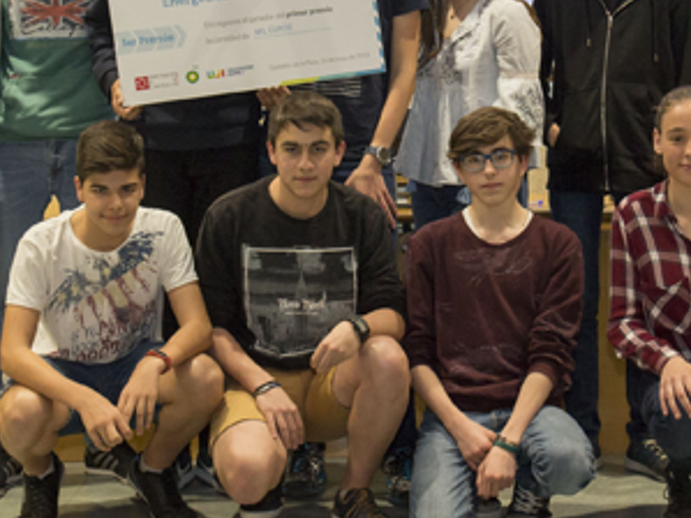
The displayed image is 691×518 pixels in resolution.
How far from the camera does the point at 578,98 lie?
2961mm

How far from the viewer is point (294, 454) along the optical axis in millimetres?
2893

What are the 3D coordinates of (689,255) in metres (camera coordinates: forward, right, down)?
(2.57, 0.77, -0.01)

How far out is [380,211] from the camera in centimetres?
274

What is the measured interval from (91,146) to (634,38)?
1376 mm

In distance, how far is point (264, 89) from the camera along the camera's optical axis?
2.96 meters

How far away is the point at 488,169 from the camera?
257cm

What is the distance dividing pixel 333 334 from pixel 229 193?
0.46m

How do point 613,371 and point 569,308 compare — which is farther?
point 613,371

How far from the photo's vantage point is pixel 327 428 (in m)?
2.73

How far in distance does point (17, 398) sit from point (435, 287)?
0.94 m

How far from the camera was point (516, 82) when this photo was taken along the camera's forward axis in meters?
2.88

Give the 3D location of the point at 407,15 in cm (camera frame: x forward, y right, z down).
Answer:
(295, 16, -63)

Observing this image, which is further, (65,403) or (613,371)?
(613,371)

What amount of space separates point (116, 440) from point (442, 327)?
74cm

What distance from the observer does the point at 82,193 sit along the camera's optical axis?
2.62m

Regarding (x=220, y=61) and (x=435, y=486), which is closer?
(x=435, y=486)

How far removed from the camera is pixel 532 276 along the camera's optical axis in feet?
8.48

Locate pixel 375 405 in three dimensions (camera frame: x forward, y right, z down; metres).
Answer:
(2.58, 0.07, 0.32)

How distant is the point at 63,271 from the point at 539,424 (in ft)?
3.66

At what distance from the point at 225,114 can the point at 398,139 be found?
1.55ft
